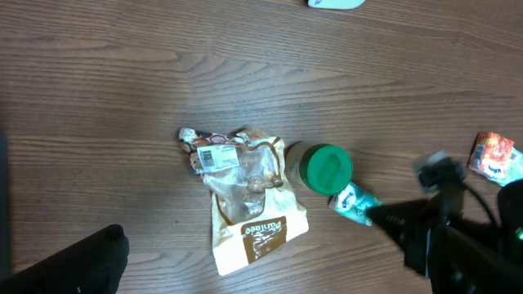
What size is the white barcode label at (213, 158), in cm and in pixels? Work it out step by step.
Actual size ≈ 4.8 cm
Edges: (200, 161), (236, 154)
Size in the image = √((236 - 200)² + (161 - 154)²) = 37 px
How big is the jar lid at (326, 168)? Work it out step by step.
Actual size ≈ 6.9 cm
Edges: (301, 160), (350, 177)
Size in the image = √((350 - 301)² + (177 - 160)²) = 52 px
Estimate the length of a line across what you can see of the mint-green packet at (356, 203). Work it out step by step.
Actual size ≈ 4.9 cm
Edges: (348, 217), (364, 191)
Size in the image = √((364 - 348)² + (217 - 191)²) = 31 px
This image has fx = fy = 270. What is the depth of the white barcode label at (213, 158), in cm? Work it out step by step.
Distance from the camera = focal length × actual size / size in the image = 270 × 4.8 / 37 = 35.0 cm
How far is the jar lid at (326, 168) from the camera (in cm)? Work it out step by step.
Distance from the camera = focal length × actual size / size in the image = 270 × 6.9 / 52 = 35.8 cm
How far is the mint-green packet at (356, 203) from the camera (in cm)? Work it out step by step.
Distance from the camera = focal length × actual size / size in the image = 270 × 4.9 / 31 = 42.7 cm
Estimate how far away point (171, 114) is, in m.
0.37
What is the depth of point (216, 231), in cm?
38.1
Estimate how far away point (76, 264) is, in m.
0.07
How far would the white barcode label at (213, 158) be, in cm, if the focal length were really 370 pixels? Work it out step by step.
Distance from the camera = focal length × actual size / size in the image = 370 × 4.8 / 37 = 48.0 cm
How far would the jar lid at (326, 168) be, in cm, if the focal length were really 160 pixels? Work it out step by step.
Distance from the camera = focal length × actual size / size in the image = 160 × 6.9 / 52 = 21.2 cm
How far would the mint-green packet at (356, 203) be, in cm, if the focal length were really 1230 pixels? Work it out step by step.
Distance from the camera = focal length × actual size / size in the image = 1230 × 4.9 / 31 = 194.4 cm
